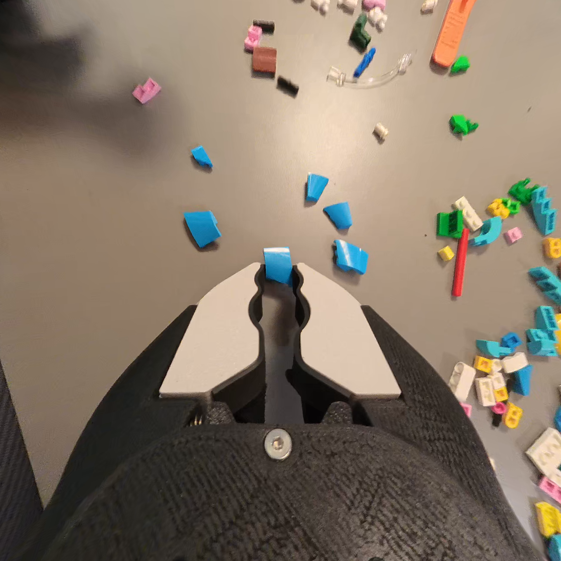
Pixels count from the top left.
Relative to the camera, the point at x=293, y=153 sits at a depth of 0.164 m.
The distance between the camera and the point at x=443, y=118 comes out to 0.176 m.
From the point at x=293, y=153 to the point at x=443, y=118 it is 0.118 m.
